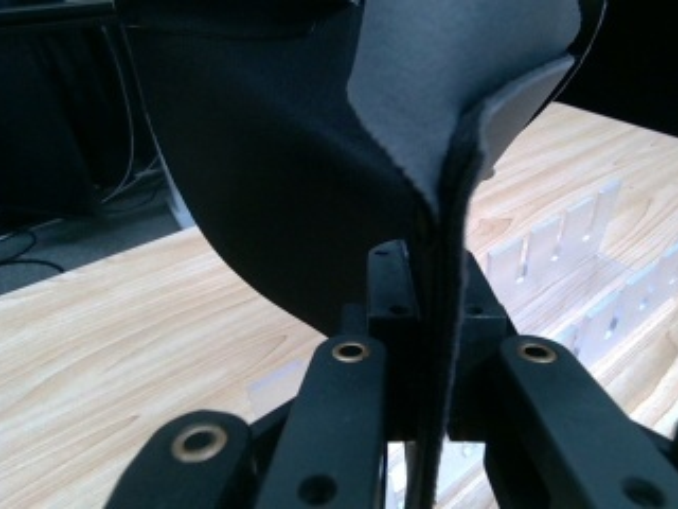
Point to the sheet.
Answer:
(272, 181)

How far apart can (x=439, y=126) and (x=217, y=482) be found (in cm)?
5.5

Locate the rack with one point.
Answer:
(577,255)

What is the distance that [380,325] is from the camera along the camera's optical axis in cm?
8.1

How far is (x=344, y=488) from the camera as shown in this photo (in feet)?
0.163

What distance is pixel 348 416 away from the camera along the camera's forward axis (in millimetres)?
60

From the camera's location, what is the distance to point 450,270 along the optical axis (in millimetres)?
67

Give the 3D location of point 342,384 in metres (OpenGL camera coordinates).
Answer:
(0.001, -0.019, -0.067)

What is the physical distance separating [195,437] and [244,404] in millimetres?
343

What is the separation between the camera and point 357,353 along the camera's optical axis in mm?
76

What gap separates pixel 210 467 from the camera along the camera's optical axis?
5.5cm

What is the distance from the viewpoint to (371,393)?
0.065 metres

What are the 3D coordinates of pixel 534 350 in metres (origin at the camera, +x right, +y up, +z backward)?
(0.033, -0.016, -0.074)

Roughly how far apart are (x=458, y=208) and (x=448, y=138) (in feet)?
0.035

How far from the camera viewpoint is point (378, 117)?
66 mm
